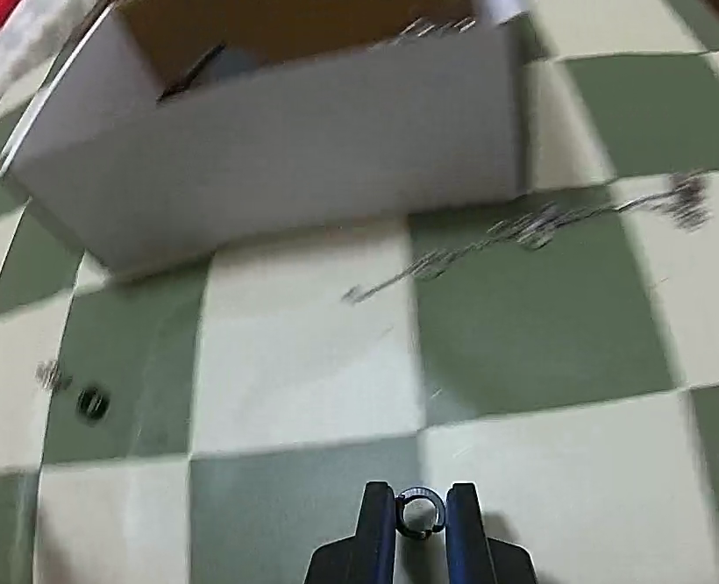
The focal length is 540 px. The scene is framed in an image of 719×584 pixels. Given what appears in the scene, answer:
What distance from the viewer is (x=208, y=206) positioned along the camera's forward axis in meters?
0.19

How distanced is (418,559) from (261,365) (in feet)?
0.26

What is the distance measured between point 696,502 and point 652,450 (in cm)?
2.0

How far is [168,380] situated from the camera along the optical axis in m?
0.18

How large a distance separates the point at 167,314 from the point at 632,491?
170 mm

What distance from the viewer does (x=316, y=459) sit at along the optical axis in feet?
0.50

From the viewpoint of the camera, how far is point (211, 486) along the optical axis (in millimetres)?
157

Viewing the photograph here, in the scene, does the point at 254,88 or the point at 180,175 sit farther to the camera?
the point at 180,175

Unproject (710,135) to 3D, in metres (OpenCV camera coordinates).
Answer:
(0.136, -0.068, 0.177)

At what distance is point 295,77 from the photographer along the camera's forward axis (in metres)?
0.14

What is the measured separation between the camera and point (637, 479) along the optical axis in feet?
0.41

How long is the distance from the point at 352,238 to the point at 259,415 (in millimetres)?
69

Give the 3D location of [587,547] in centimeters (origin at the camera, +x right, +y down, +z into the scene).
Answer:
(5.8, 6.5, 11.8)

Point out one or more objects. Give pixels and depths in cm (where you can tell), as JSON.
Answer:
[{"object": "ring", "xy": [420, 516]}, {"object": "box", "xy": [282, 141], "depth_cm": 16.2}]

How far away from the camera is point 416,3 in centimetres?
23.3

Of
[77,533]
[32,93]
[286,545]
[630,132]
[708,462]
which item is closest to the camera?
[708,462]

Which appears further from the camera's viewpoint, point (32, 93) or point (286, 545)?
point (32, 93)

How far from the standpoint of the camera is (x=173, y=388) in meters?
0.18
